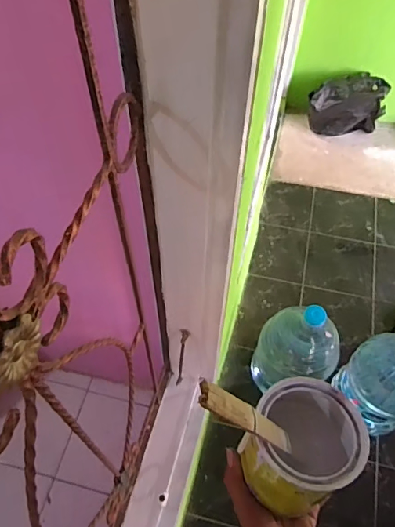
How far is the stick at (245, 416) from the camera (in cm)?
37.3
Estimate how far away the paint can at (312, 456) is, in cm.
45.0
